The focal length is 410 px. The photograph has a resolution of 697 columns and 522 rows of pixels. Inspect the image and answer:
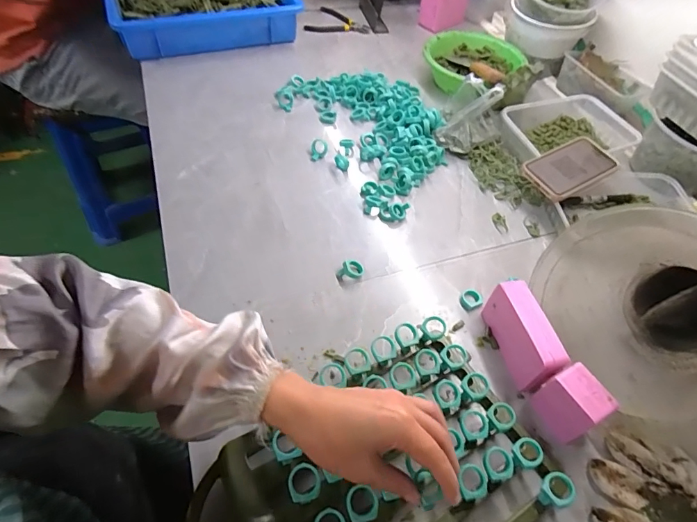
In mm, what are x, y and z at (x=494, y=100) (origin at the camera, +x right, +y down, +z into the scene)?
(240, -263, 685)

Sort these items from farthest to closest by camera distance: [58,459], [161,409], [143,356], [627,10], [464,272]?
[627,10]
[464,272]
[58,459]
[161,409]
[143,356]

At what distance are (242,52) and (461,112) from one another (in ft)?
1.666

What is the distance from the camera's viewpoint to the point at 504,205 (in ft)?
2.170

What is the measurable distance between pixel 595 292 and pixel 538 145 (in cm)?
36.5

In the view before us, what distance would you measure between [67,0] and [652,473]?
1407mm

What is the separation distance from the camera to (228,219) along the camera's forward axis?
2.012 ft

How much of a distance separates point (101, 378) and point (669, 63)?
0.849 m

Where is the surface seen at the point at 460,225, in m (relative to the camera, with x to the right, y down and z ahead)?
(0.170, -0.053, 0.631)

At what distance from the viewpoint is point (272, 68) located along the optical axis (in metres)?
0.860

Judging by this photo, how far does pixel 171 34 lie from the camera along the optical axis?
2.754ft

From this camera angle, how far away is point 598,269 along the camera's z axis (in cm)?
48.4

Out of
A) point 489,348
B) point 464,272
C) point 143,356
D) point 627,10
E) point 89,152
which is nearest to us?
point 143,356

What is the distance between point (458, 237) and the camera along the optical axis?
61.5cm

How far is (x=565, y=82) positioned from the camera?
0.864 m

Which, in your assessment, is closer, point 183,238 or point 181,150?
point 183,238

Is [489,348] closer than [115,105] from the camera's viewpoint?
Yes

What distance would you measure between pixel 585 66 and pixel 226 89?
2.301 feet

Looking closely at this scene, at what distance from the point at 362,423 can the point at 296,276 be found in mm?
279

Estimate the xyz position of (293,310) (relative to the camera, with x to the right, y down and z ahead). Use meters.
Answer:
(-0.068, 0.062, 0.515)

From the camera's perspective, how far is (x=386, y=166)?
672mm

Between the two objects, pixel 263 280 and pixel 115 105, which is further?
pixel 115 105

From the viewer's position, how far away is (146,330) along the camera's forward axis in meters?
0.325
